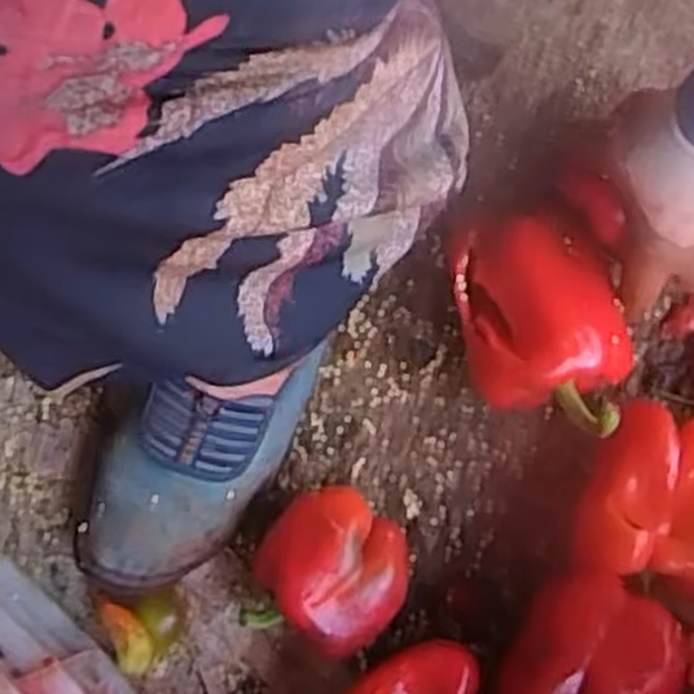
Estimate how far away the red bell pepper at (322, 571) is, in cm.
55.5
